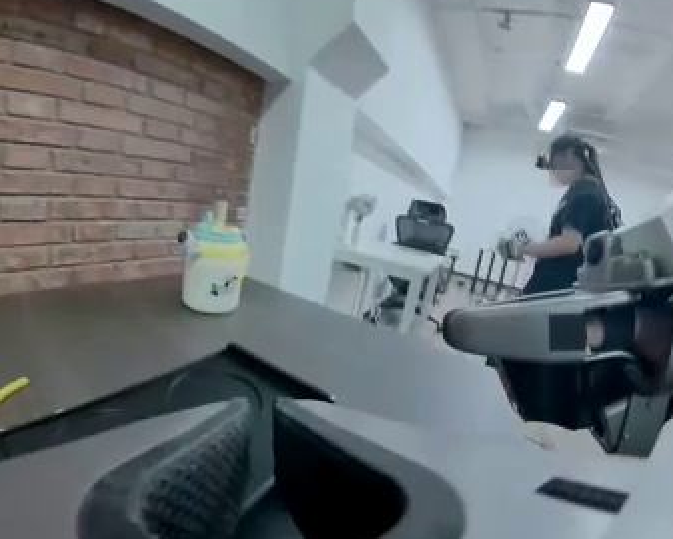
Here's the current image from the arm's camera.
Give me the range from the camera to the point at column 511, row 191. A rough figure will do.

519 cm

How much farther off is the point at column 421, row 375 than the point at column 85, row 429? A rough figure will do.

36 cm

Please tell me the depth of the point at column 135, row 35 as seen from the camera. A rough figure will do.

53 cm

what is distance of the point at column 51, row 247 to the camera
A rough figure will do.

50 cm

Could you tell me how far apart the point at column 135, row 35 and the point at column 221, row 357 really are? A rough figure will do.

83 cm

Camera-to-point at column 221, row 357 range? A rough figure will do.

29 cm

